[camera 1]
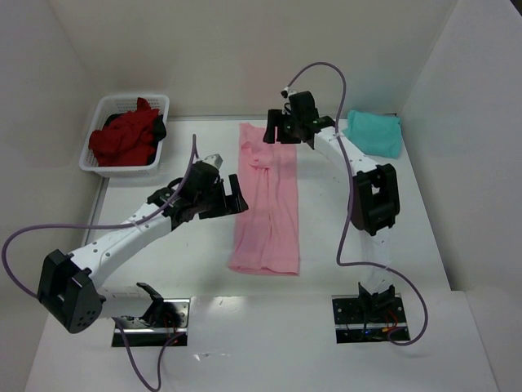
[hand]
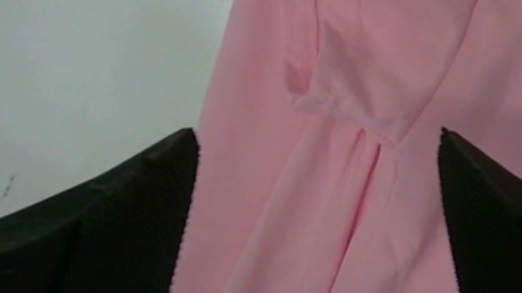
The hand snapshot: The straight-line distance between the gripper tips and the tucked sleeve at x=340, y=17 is 15 cm.
